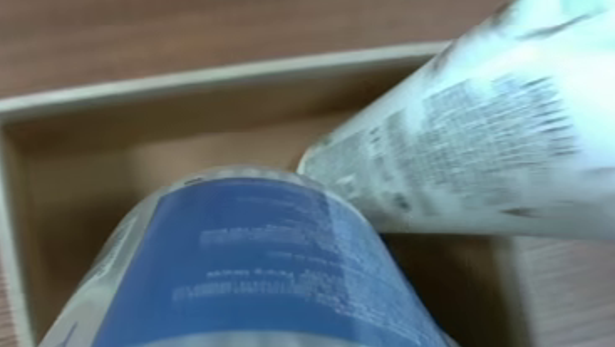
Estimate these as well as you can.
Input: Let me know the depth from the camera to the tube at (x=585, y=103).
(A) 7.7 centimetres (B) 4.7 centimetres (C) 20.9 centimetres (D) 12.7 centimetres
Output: D
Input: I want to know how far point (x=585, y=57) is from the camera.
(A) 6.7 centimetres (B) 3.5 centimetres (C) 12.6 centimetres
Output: C
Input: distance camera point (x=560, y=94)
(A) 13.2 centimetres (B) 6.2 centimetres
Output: A
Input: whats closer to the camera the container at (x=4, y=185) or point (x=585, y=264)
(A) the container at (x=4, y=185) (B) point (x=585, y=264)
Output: A
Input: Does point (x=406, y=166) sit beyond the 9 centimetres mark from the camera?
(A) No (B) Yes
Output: B
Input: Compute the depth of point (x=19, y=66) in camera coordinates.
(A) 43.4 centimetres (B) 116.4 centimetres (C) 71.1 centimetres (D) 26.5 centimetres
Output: D
